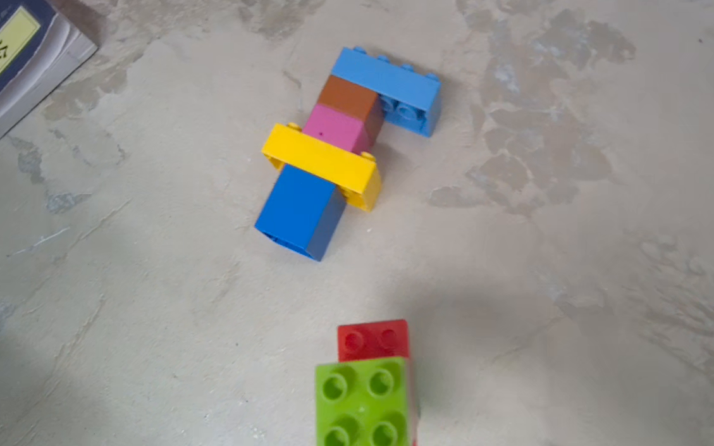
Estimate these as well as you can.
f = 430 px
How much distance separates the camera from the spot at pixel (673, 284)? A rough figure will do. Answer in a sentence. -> The spot at pixel (673, 284) appears at a camera distance of 228 mm.
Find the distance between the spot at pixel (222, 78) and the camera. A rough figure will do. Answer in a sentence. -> Measured from the camera, the spot at pixel (222, 78) is 324 mm away.
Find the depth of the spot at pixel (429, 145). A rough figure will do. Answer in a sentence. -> The distance between the camera and the spot at pixel (429, 145) comes out to 282 mm.
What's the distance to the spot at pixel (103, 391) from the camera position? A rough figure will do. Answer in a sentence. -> In this image, the depth of the spot at pixel (103, 391) is roughly 272 mm.
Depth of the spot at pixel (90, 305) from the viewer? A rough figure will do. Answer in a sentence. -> The distance between the lens and the spot at pixel (90, 305) is 289 mm.
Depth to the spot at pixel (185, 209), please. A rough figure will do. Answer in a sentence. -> The picture puts the spot at pixel (185, 209) at a depth of 298 mm.
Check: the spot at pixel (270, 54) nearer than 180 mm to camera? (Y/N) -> N
